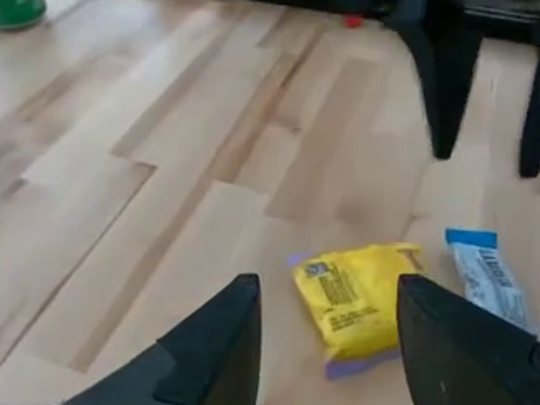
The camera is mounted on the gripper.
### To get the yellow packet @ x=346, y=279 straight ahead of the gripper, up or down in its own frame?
down

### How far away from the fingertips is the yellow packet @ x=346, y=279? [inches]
7.0 inches

